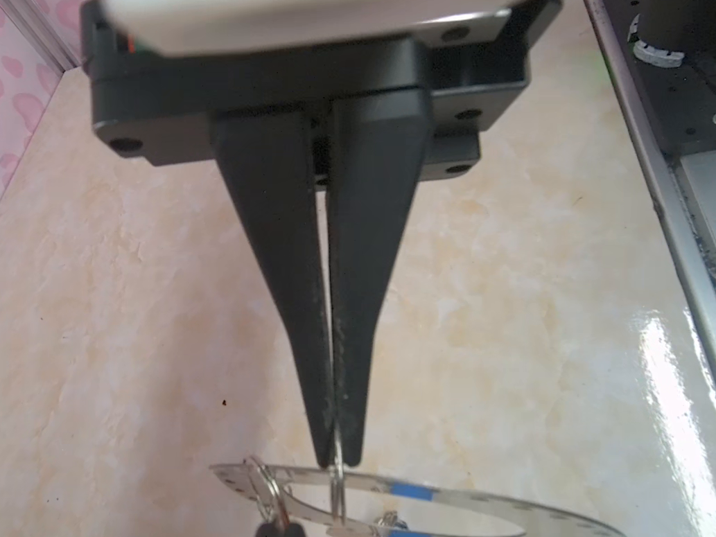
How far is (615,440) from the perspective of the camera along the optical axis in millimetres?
281

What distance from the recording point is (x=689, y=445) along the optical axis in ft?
0.901

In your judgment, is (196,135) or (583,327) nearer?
(196,135)

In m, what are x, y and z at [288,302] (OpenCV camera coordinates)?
(-0.016, 0.007, 0.102)

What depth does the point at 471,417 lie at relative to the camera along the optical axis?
30.2 centimetres

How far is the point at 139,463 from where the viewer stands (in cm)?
33.0

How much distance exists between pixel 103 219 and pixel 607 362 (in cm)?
48.0

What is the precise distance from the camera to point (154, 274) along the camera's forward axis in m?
0.426

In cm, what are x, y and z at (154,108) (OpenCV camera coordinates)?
(-4.3, -3.1, 9.1)

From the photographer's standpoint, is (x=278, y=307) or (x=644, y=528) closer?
(x=278, y=307)

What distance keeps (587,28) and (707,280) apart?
0.787 feet

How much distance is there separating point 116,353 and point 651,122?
0.456m

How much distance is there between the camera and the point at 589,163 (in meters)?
0.378

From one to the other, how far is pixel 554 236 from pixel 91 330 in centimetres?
39.8

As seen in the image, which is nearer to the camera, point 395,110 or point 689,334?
point 395,110

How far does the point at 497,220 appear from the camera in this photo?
0.370m

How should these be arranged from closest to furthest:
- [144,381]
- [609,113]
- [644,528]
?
[644,528]
[144,381]
[609,113]

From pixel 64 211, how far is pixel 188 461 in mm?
360

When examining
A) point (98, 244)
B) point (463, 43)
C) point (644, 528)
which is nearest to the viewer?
point (463, 43)

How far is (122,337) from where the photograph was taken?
0.396 meters

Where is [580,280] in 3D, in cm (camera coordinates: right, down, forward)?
(13.9, 0.8, 33.3)

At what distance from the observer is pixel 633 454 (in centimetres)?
27.7

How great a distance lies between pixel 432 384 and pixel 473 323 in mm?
49
